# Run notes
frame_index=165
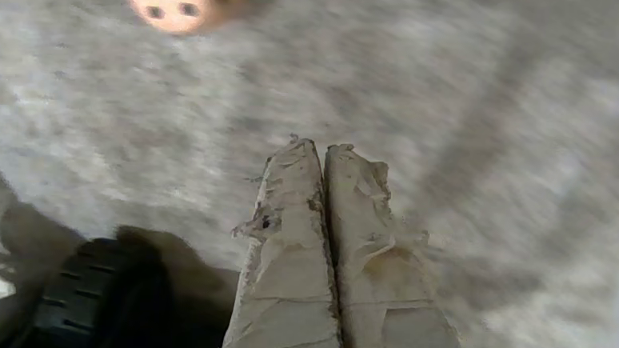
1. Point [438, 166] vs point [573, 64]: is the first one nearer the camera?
No
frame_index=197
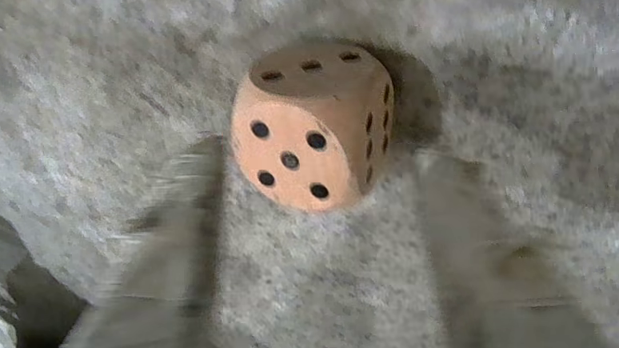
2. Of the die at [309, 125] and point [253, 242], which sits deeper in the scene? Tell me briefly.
Point [253, 242] is the more distant one.
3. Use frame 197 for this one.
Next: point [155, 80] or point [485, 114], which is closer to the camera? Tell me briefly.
Closer: point [485, 114]
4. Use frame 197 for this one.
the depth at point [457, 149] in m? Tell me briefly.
0.215 m, roughly.
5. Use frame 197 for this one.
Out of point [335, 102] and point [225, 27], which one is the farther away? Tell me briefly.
My answer is point [225, 27].
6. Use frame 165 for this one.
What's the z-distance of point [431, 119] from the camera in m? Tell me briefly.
0.334 m, roughly.
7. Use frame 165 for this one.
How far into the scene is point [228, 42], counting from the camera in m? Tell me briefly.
The depth is 0.340 m.
